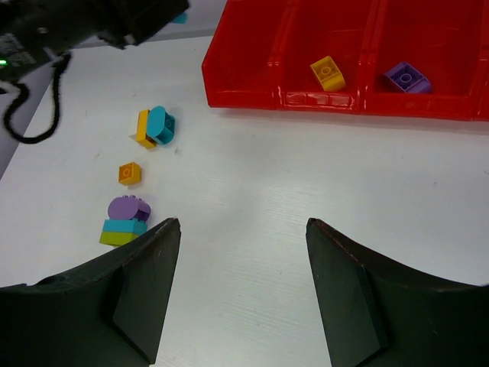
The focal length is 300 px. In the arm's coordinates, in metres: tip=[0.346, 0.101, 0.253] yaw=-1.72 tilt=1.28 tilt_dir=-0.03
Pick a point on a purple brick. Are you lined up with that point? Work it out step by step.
Purple brick: pixel (124, 208)
Spot straight below the gripper: (319, 276)
Error right in the picture ≈ -0.290 m
Error up in the picture ≈ 0.111 m
Picture right, in the arm's axes = (cos(yaw), sin(yaw)) = (cos(-1.72), sin(-1.72)) = (-0.149, -0.989)
Picture up, in the arm's axes = (-sin(yaw), cos(yaw)) = (0.989, -0.149)
Move = error right × picture right + error up × picture up = -0.290 × (-0.149, -0.989) + 0.111 × (0.989, -0.149) = (0.153, 0.270) m
Goal = tip + move = (0.346, 0.101) + (0.153, 0.270) = (0.499, 0.371) m
Distance to move = √(0.153² + 0.270²) = 0.310 m
Lined up (within 0.02 m)? 0.310 ≥ 0.02, so no
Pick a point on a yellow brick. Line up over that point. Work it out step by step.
Yellow brick: pixel (328, 74)
Spot straight below the gripper: (319, 276)
Error right in the picture ≈ 0.044 m
Error up in the picture ≈ 0.277 m
Picture right, in the arm's axes = (cos(yaw), sin(yaw)) = (cos(-1.72), sin(-1.72)) = (-0.149, -0.989)
Picture up, in the arm's axes = (-sin(yaw), cos(yaw)) = (0.989, -0.149)
Move = error right × picture right + error up × picture up = 0.044 × (-0.149, -0.989) + 0.277 × (0.989, -0.149) = (0.267, -0.085) m
Goal = tip + move = (0.346, 0.101) + (0.267, -0.085) = (0.613, 0.016) m
Distance to move = √(0.267² + (-0.085)²) = 0.280 m
Lined up before the move (within 0.02 m)? 0.280 ≥ 0.02, so no
